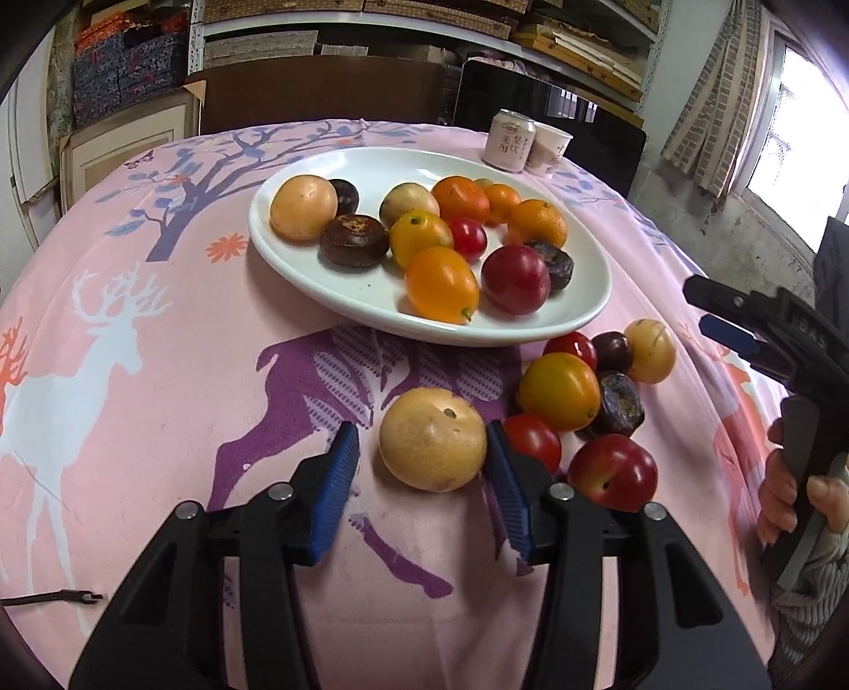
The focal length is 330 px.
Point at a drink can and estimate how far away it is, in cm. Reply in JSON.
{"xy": [508, 141], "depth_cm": 38.0}
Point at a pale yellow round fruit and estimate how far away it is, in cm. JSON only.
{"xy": [433, 438], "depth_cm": 10.3}
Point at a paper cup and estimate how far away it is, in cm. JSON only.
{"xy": [549, 149], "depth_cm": 40.0}
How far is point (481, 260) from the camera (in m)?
0.219
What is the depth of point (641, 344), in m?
0.165
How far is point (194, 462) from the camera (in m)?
0.106
